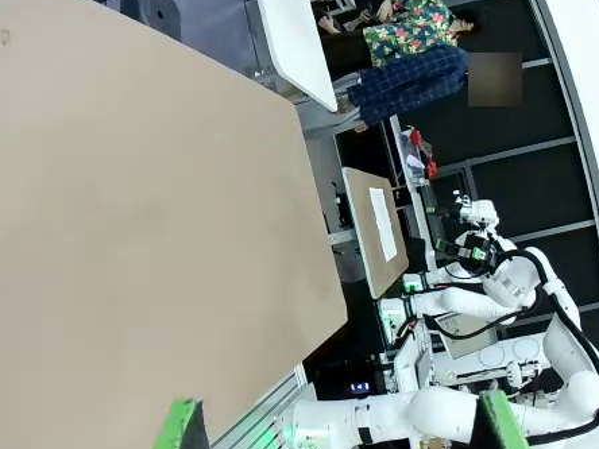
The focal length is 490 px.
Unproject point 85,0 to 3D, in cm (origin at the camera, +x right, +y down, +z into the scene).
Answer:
(-27.9, -29.3, 55.0)

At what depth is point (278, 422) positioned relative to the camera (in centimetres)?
103.9

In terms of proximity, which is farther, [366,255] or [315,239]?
[366,255]

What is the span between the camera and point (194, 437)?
13.2 centimetres

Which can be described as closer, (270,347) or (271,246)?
(270,347)

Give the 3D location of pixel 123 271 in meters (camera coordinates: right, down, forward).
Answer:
(-0.199, 0.050, 0.526)

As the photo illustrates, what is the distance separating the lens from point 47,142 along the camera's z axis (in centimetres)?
45.8

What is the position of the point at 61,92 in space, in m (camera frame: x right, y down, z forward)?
(-0.264, -0.150, 0.487)

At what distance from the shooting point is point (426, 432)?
3.155 ft

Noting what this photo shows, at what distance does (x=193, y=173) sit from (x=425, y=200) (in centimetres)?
418.2

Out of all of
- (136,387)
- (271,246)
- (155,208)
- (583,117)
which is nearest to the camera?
(136,387)

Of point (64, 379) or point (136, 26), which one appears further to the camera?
point (136, 26)

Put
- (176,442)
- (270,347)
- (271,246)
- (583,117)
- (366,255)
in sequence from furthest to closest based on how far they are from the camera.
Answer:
(583,117) > (366,255) > (271,246) > (270,347) > (176,442)

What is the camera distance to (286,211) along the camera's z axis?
3.431 ft

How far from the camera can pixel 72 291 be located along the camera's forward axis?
446 mm

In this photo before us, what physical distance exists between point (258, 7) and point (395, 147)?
3.412 metres

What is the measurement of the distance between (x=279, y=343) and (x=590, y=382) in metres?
0.639

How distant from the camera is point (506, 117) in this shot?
4569mm

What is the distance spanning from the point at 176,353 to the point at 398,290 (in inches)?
87.76

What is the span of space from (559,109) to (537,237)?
133.2 centimetres

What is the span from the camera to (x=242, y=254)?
0.808 m

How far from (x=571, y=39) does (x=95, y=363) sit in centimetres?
497.5

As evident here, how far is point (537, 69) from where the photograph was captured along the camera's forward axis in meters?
4.415
